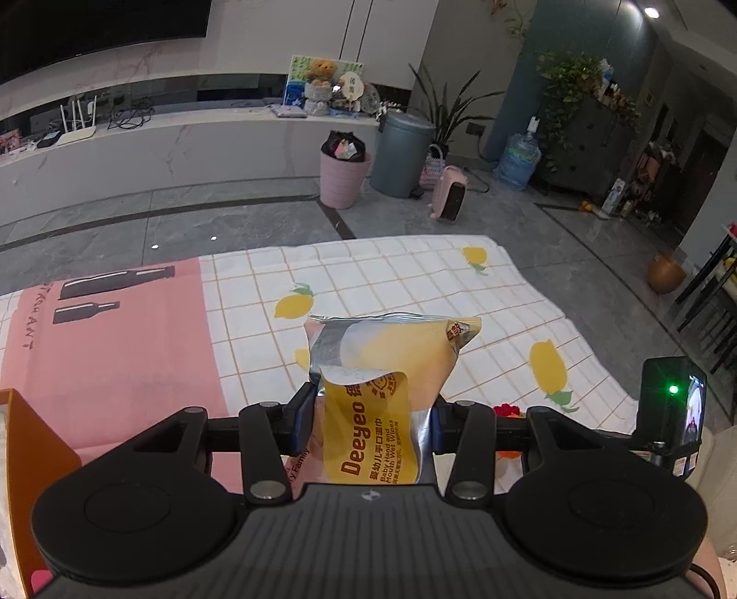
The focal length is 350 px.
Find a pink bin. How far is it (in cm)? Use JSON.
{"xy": [341, 177], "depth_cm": 128.5}
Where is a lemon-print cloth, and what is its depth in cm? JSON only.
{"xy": [528, 356], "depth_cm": 42.8}
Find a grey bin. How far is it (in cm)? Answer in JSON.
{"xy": [405, 138], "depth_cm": 142.2}
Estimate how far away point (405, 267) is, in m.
0.499
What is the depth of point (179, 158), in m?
1.215
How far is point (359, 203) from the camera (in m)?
1.485
